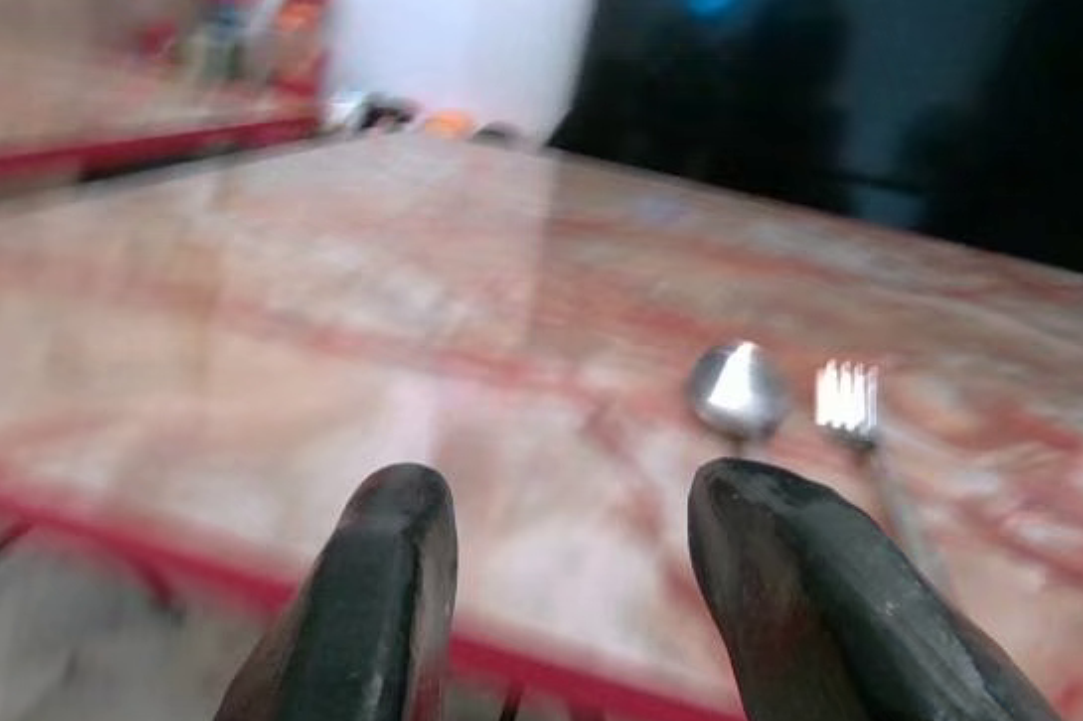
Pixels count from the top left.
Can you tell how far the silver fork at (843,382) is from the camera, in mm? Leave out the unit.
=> 390
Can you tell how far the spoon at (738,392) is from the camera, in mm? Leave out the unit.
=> 335
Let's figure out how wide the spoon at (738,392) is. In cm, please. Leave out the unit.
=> 4.6
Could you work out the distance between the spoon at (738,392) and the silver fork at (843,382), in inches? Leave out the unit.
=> 3.5
